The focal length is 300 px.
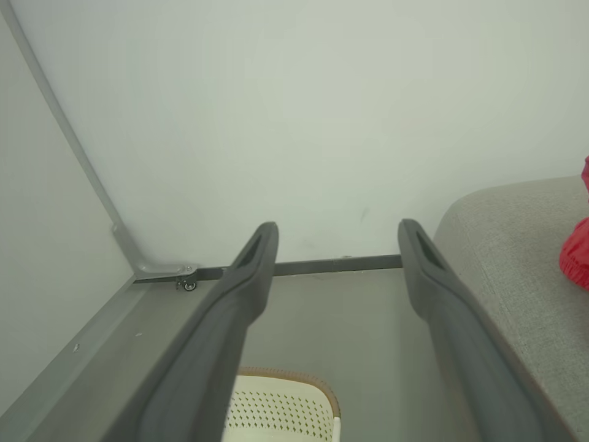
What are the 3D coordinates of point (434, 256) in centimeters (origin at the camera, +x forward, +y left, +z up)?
(9.0, -4.4, -1.1)

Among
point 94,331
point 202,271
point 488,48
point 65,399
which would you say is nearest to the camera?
point 488,48

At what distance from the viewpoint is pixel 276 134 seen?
30.48 inches

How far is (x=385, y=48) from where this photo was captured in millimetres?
622

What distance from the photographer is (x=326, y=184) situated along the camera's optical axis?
0.80 metres

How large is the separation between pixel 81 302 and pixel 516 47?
1191 millimetres

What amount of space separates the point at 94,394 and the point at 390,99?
992 mm

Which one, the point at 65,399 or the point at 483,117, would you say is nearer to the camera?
the point at 483,117

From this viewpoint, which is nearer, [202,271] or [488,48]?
[488,48]

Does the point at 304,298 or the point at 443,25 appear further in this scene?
the point at 304,298

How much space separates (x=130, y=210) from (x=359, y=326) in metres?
0.79

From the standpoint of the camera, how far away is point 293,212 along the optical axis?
870mm

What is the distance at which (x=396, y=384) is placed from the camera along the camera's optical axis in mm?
582

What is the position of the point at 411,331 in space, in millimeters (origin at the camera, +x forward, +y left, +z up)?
(679, -281, -264)

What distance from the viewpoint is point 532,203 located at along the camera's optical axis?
379mm

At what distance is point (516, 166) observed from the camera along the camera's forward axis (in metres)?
0.66

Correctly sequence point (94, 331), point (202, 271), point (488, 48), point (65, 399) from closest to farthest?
1. point (488, 48)
2. point (65, 399)
3. point (94, 331)
4. point (202, 271)

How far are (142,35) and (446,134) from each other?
732 millimetres

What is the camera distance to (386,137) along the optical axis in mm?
708

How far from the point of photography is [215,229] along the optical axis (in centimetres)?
96.6

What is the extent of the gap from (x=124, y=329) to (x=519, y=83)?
1.20 meters

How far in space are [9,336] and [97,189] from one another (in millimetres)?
460

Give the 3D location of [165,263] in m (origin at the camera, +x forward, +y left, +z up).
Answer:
(1.070, 0.441, -0.146)
